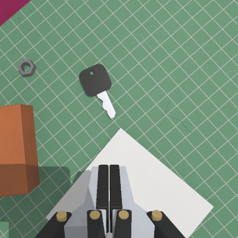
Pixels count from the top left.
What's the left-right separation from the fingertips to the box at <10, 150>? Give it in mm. Close to 76 mm to the left.
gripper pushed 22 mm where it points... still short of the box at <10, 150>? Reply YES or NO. YES.
